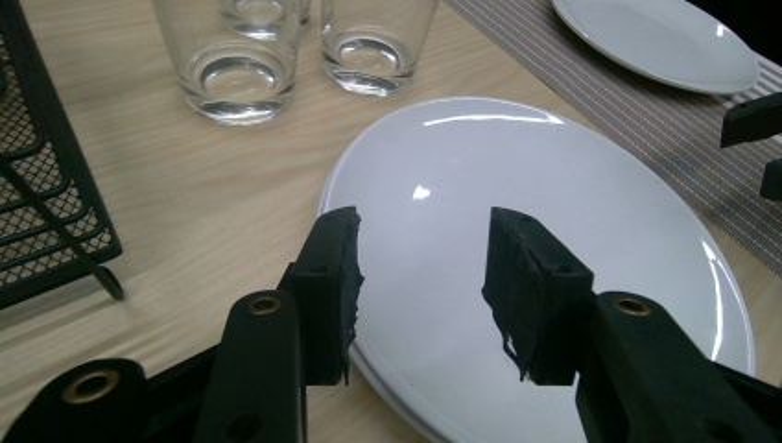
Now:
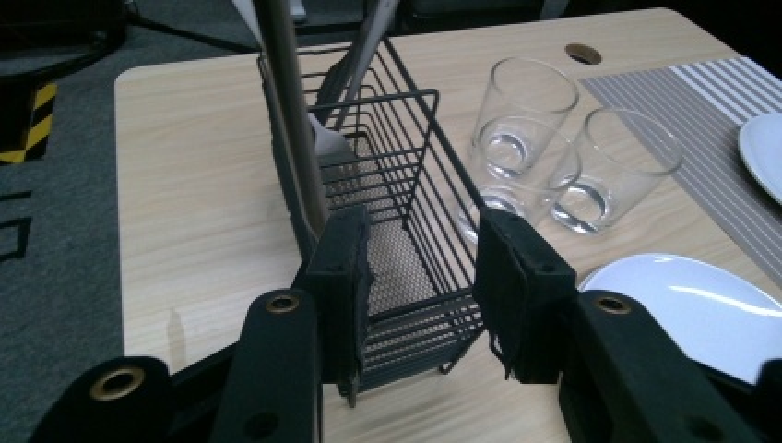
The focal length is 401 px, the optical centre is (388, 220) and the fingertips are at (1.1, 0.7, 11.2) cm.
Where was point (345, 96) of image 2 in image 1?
out of view
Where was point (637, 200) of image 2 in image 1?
[423, 35]
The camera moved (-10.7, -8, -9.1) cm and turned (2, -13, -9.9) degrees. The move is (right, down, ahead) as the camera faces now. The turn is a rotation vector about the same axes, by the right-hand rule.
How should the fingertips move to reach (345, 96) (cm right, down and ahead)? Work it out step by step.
Same point in image 1: out of view, so can't triangulate
Estimated depth ≈ 26.9 cm
Right of the camera = (x - centre x) * depth / focal length = (345 - 388) * 26.9 / 401 = -2.9 cm
Down from the camera = (y - centre y) * depth / focal length = (96 - 220) * 26.9 / 401 = -8.3 cm
From the fingertips = (right, down, depth) - fingertips = (-2.9, -8.3, 26.9) - (1.1, 0.7, 11.2) = (-4.0, -9.0, 15.7) cm
Between the fingers? no
